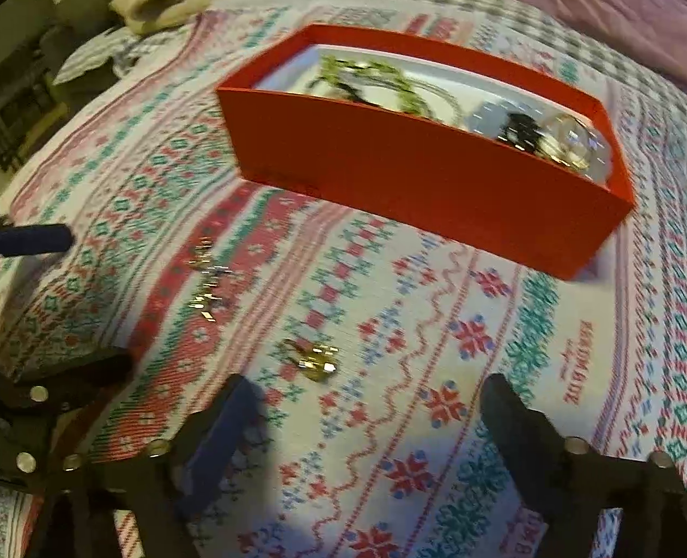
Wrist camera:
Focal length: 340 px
Say whether the point at (x=269, y=238) sits closer to the lens than the point at (x=511, y=172) does. (yes/no) Answer: no
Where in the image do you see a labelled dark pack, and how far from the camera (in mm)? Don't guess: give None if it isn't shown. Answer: None
Locate a red open box with one point. Don't guess: give None if it isn't shown. Answer: (x=412, y=172)
The small gold earring at (x=317, y=357) — depth? Measure in mm. No need to be exact. Don't guess: give None if it isn't shown. Answer: 118 millimeters
